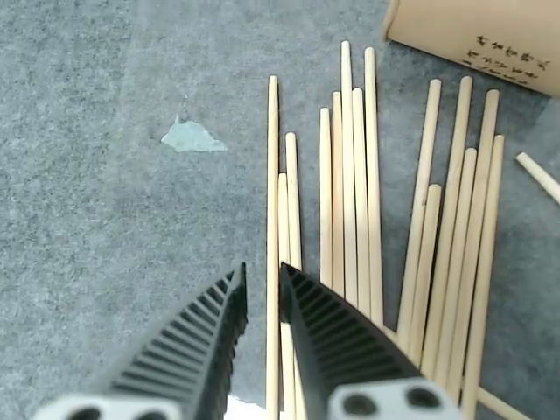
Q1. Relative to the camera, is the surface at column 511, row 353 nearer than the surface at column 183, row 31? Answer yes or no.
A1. Yes.

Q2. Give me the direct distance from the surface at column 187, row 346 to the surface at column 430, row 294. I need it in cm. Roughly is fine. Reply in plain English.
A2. 13 centimetres

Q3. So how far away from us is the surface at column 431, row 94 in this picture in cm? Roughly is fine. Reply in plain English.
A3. 20 centimetres or so.

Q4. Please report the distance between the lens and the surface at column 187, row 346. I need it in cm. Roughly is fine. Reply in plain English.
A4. I'd estimate 9 centimetres.

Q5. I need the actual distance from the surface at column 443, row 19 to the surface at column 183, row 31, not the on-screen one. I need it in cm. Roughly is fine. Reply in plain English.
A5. Best guess: 15 centimetres.

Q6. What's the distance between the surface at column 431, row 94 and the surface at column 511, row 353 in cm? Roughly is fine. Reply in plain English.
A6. It comes to 13 centimetres.

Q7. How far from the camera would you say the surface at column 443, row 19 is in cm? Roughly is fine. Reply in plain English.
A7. Roughly 18 centimetres.

